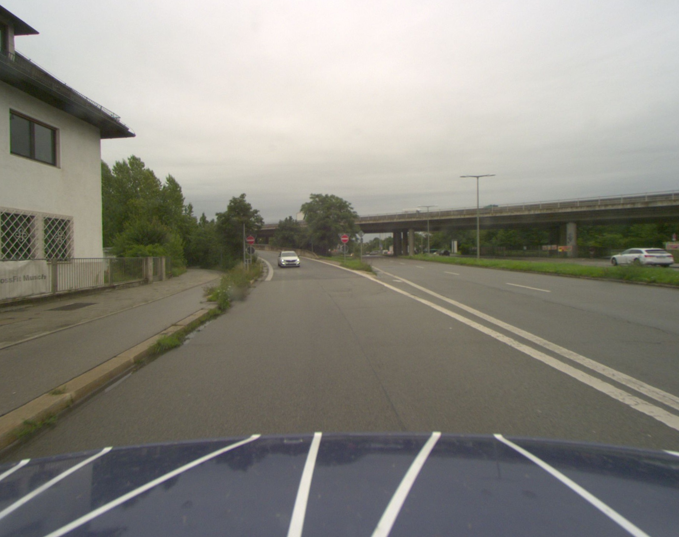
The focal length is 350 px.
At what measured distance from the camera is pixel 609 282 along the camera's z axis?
14757 mm

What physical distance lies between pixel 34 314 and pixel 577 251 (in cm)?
6347

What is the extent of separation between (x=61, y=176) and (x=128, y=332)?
8682mm

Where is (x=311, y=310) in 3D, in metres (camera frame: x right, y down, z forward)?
(-0.81, 1.17, 9.79)

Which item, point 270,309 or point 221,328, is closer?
point 221,328

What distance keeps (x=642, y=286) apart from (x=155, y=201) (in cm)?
5241

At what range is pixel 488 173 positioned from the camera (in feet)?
110

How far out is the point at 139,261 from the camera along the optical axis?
14435 mm

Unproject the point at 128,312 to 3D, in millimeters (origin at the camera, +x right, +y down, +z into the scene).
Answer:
(-5532, 1133, 8868)

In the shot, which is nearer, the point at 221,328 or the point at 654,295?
the point at 221,328

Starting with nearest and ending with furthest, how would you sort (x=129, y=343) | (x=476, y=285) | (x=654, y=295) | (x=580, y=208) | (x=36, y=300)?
(x=129, y=343)
(x=36, y=300)
(x=654, y=295)
(x=476, y=285)
(x=580, y=208)

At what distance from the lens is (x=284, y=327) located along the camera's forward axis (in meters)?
7.99

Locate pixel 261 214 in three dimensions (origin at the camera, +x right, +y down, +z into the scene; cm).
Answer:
(-717, -485, 3129)

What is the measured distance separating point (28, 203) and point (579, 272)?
21.8 meters

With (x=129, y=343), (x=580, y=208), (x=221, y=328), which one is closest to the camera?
(x=129, y=343)

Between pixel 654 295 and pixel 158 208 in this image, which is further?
pixel 158 208

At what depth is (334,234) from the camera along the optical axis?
4938 centimetres

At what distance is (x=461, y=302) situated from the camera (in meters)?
10.8

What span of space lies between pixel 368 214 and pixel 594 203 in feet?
131

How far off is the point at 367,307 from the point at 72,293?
10637 millimetres

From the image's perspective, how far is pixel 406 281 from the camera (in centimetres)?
1692

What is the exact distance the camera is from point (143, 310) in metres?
9.10

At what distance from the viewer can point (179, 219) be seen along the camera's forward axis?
1970 inches
